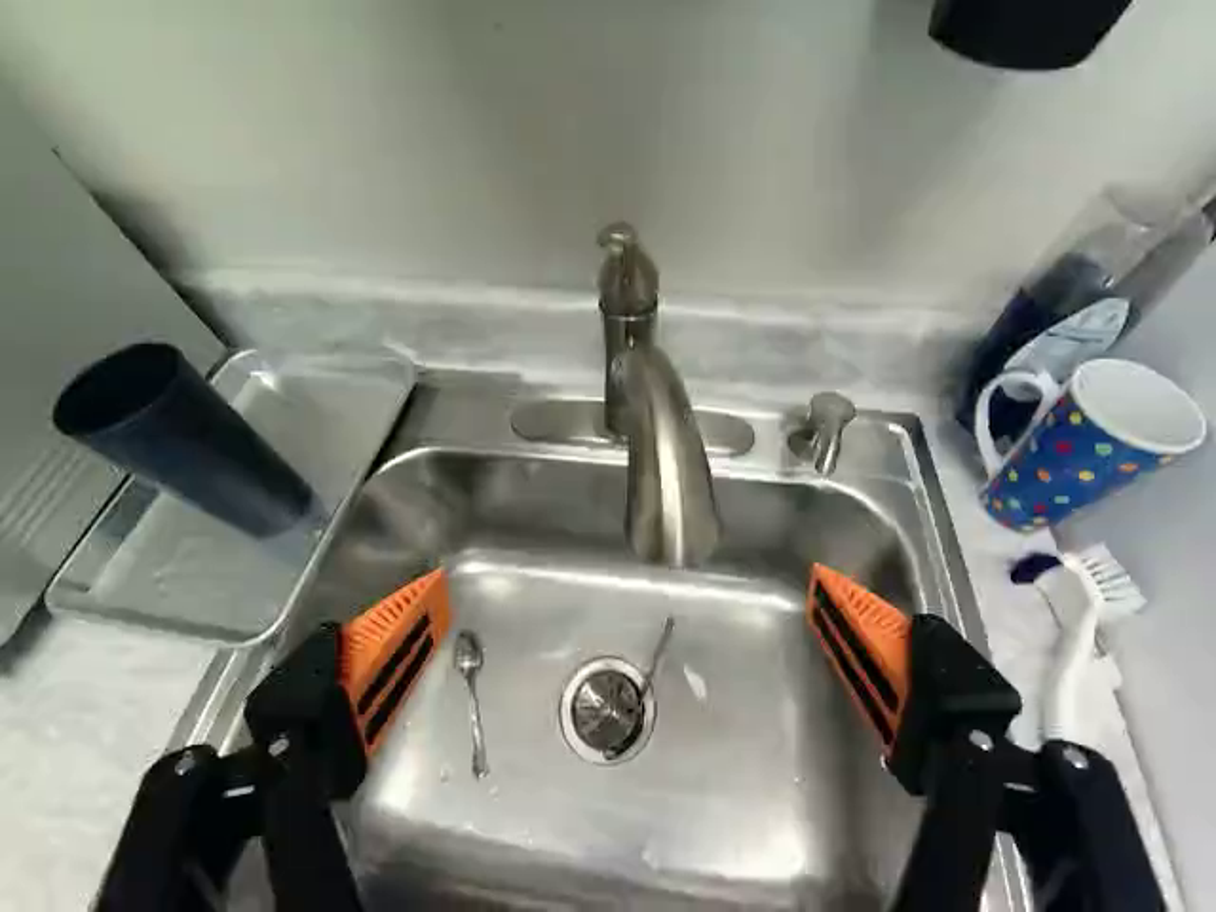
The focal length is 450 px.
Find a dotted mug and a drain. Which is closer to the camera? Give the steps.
Dotted mug: at (1116, 422), depth ~ 32.2 cm
Drain: at (605, 711), depth ~ 52.4 cm
Compare the depths: 32.2 < 52.4
Answer: dotted mug
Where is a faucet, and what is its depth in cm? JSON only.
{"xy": [673, 527], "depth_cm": 22.6}
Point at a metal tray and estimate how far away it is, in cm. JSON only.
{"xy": [158, 565], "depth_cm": 41.7}
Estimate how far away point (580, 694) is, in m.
0.531
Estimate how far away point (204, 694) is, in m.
0.371
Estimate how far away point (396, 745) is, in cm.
49.4
